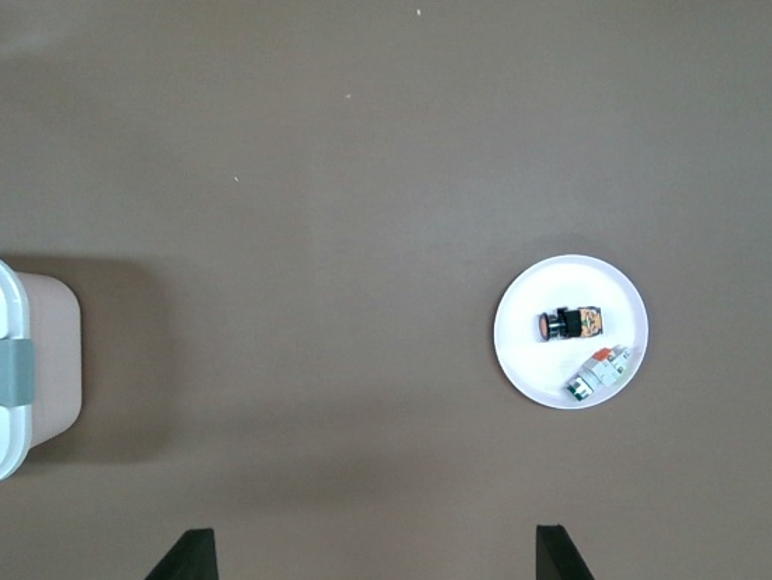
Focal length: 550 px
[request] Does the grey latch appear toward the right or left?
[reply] Left
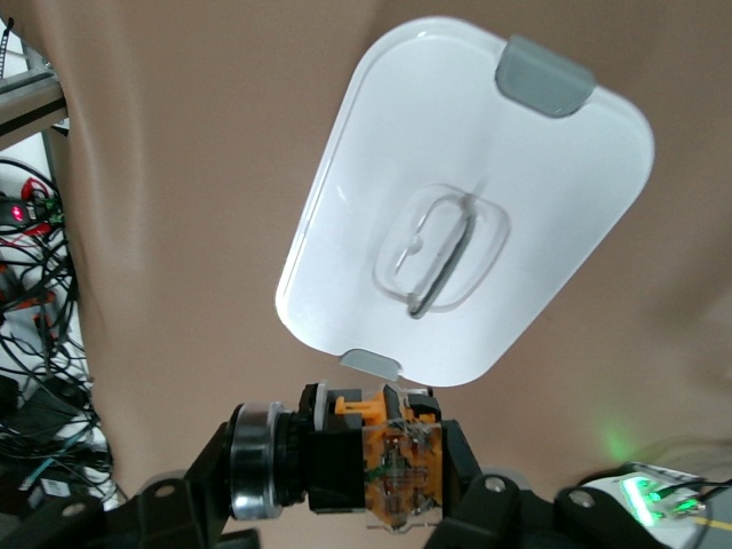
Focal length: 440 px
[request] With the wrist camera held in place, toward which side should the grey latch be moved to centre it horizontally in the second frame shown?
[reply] Left
